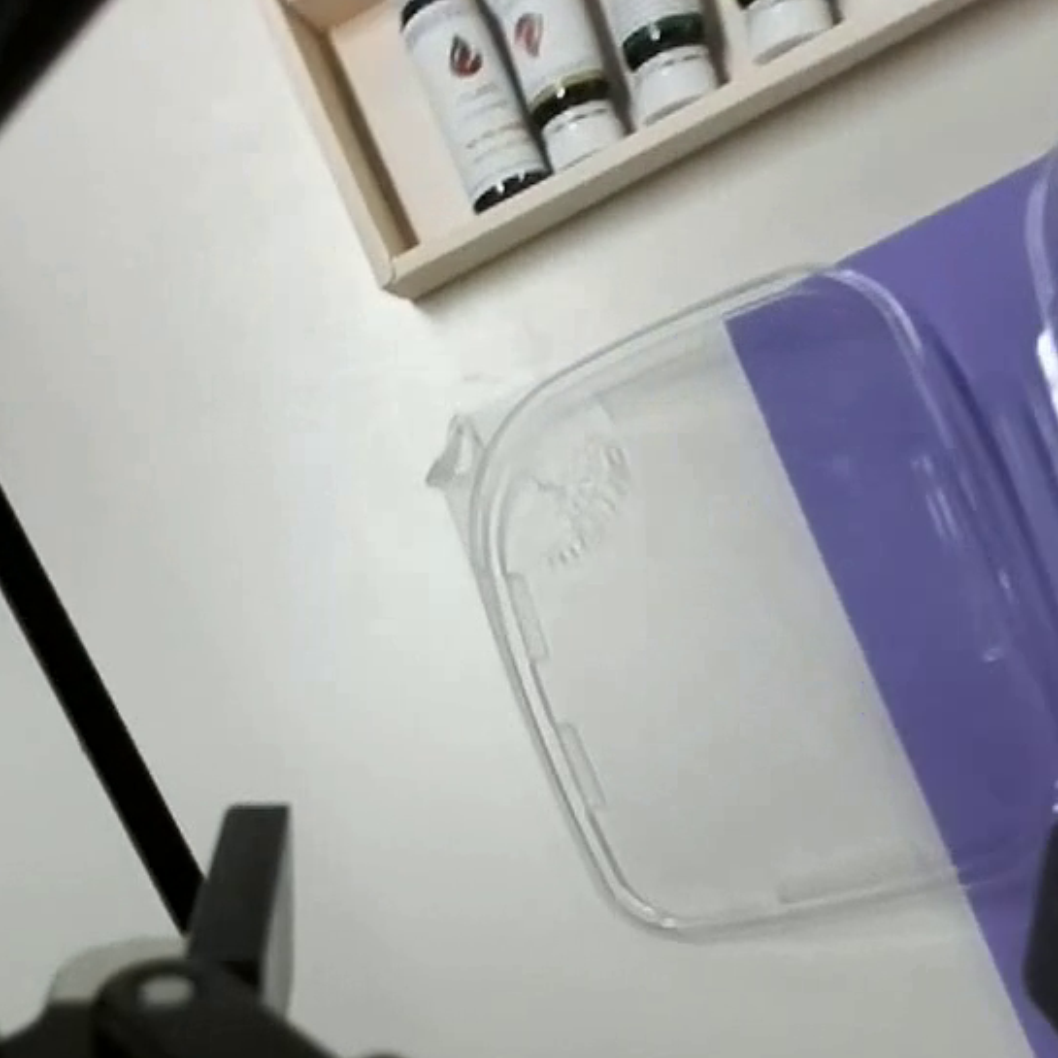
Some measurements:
width of the lid @ <748, 548> in scene: 14.8 cm
spatial distance the wooden tray @ <428, 237> to the lid @ <748, 548>: 13.3 cm
depth reading for the wooden tray: 42.7 cm
